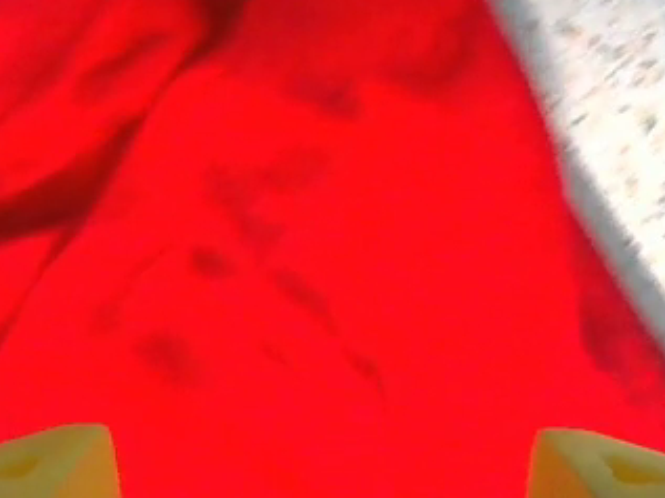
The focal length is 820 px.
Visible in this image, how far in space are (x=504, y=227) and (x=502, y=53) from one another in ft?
0.14

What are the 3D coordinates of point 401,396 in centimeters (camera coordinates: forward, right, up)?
(20.6, 1.7, -3.6)

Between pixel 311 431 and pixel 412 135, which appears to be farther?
pixel 311 431

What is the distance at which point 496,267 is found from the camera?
0.650 ft

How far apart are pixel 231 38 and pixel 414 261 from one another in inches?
2.62

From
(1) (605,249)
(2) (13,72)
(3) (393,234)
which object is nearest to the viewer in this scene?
(2) (13,72)

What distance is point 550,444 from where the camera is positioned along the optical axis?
0.09m

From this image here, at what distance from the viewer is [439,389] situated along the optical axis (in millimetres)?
206

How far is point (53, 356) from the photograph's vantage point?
0.19 meters

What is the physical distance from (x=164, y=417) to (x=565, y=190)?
11.3cm

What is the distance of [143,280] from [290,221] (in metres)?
0.04

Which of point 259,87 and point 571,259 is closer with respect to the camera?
point 259,87

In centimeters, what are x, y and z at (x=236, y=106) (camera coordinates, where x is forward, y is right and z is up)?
(17.7, -2.1, 3.1)

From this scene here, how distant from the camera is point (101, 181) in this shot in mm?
181

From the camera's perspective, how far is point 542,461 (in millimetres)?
91

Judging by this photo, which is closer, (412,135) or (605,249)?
(412,135)

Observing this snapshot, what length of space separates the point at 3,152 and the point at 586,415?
0.16 m

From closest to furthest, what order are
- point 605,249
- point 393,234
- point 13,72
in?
point 13,72, point 393,234, point 605,249

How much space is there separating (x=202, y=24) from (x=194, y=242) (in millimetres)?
49

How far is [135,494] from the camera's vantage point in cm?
20.2

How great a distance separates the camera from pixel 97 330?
189mm

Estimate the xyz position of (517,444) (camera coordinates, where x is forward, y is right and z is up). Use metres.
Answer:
(0.214, 0.047, -0.049)

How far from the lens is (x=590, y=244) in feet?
0.69
